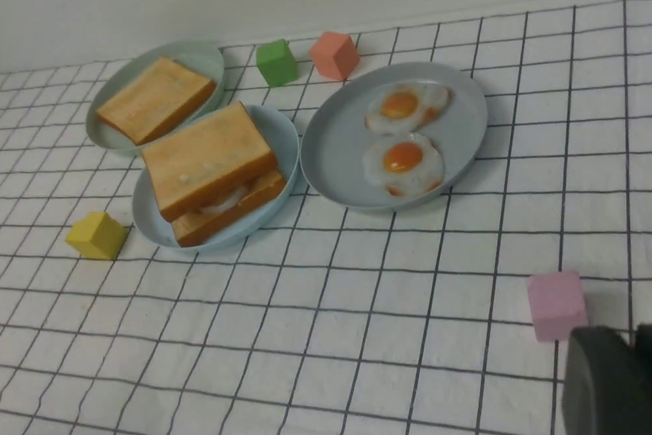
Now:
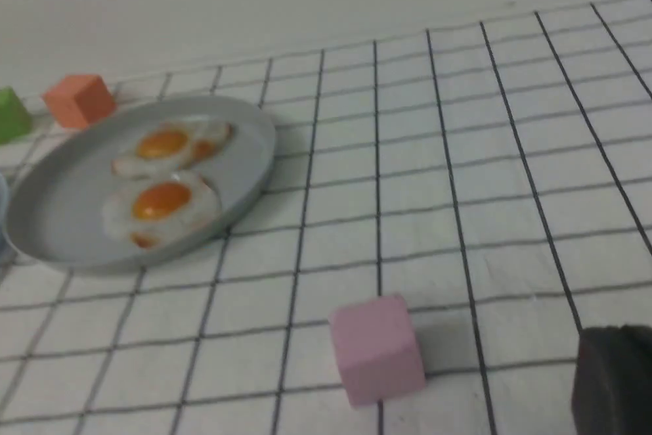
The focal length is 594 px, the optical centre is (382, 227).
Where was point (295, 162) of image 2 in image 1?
[499, 132]
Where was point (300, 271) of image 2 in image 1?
[502, 231]
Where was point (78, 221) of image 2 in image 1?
[346, 168]
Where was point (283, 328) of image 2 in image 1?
[491, 275]
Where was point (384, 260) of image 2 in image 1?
[566, 232]
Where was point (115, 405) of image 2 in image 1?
[387, 309]
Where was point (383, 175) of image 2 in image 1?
[570, 155]
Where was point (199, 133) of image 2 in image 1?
[426, 98]
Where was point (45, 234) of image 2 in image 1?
[325, 176]
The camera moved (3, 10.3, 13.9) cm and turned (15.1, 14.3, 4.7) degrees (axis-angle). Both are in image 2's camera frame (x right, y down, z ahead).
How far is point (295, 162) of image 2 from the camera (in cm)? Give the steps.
In image 1: (499, 132)
Lens distortion: small
With the camera's turn undone = (499, 132) rotated by (-15.1, -14.3, -4.7) degrees = (347, 287)
Parallax in y = 287 - 162 = 125 px
Pixels from centre = 287 - 227 = 60 px
Depth = (focal length · move down - pixels from centre · move ahead) / parallax = (594 · 10.3 - 60 · 13.9) / 125 = (6118.2 - 834) / 125 = 5284.2 / 125 = 42.3 cm
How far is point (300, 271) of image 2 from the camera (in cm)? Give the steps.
In image 1: (502, 231)
Lens distortion: small
With the camera's turn undone = (502, 231) rotated by (-15.1, -14.3, -4.7) degrees = (360, 387)
Parallax in y = 387 - 271 = 116 px
Pixels from centre = 387 - 227 = 160 px
Depth = (focal length · move down - pixels from centre · move ahead) / parallax = (594 · 10.3 - 160 · 13.9) / 116 = (6118.2 - 2224) / 116 = 3894.2 / 116 = 33.6 cm
